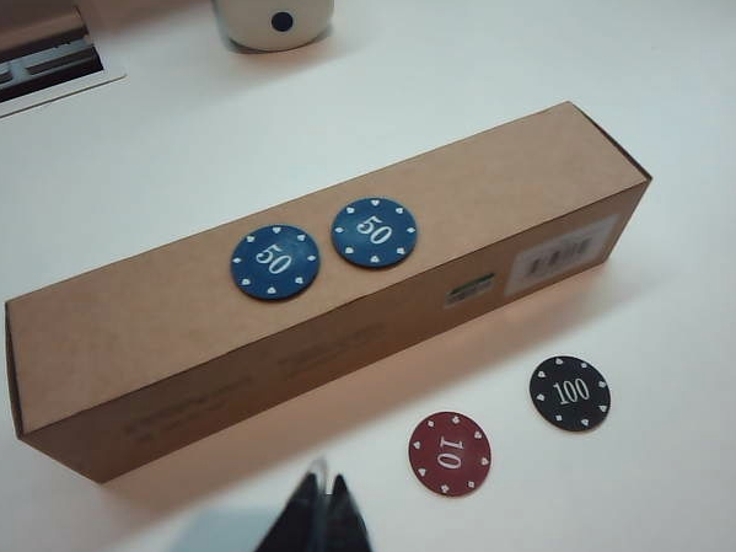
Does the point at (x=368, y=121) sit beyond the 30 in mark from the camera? no
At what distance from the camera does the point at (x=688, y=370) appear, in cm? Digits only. 28.4
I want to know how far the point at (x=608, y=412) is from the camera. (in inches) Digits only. 10.8
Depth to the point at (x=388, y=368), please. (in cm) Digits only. 28.8
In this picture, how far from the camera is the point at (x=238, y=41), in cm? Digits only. 42.0
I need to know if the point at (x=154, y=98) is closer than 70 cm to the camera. yes
